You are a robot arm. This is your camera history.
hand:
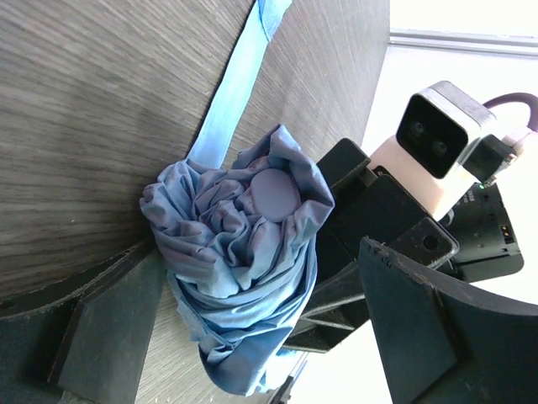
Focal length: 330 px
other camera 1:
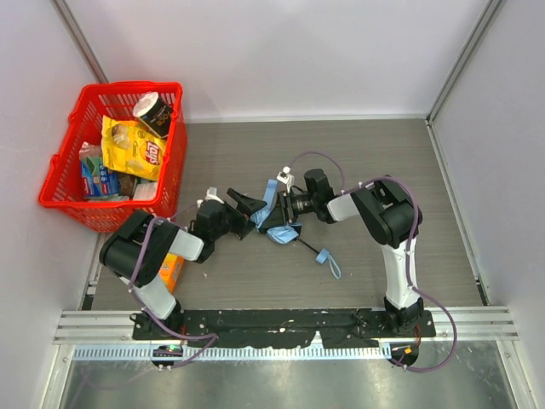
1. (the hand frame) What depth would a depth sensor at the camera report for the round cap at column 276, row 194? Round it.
Roughly 12 cm
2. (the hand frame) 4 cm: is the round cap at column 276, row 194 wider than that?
No
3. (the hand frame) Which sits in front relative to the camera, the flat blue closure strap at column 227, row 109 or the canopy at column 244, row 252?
The canopy
